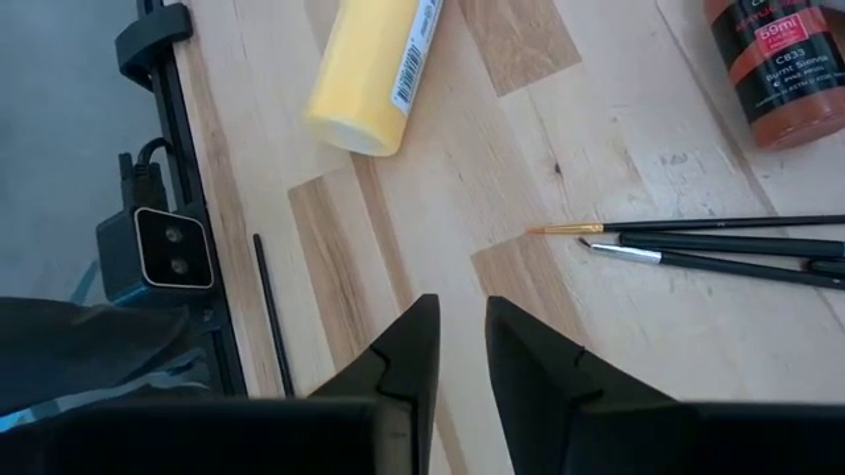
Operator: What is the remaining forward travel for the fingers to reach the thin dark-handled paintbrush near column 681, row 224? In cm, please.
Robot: 8.9 cm
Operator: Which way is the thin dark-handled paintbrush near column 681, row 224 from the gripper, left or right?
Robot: Right
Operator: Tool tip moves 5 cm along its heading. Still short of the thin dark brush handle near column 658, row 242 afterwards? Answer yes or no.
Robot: Yes
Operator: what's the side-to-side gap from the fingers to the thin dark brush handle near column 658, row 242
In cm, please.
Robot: Right 9.7 cm
